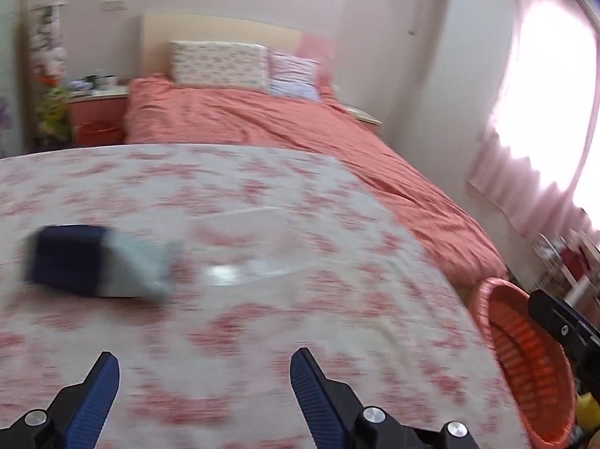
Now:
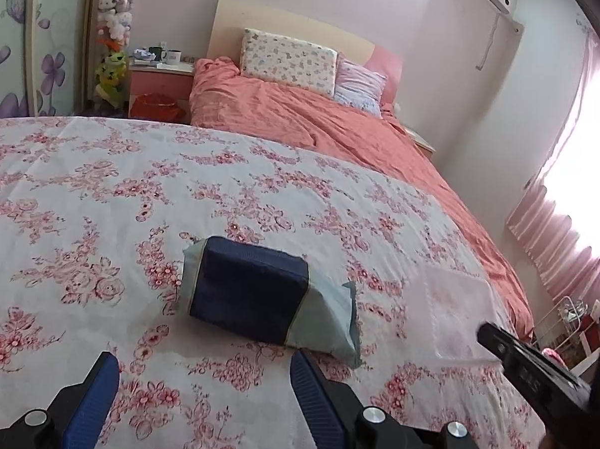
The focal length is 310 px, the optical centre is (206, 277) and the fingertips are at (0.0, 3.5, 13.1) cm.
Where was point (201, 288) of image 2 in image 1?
[38, 262]
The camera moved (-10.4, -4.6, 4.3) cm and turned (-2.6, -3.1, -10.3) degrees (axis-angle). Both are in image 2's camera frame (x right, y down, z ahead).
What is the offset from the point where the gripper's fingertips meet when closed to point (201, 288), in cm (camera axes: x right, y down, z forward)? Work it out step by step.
Match in image 1: (38, 262)
Lens distortion: too large to triangulate
Depth by eye: about 15.6 cm
Right of the camera = (x - centre x) * depth / focal length = (201 - 206) * 15.6 / 310 = -0.3 cm
Down from the camera = (y - centre y) * depth / focal length = (288 - 277) * 15.6 / 310 = 0.6 cm
From the fingertips = (right, down, depth) - fingertips = (-0.3, 0.6, 15.6) - (0.0, 3.5, 13.1) = (-0.3, -2.9, 2.5) cm
Between the fingers? no
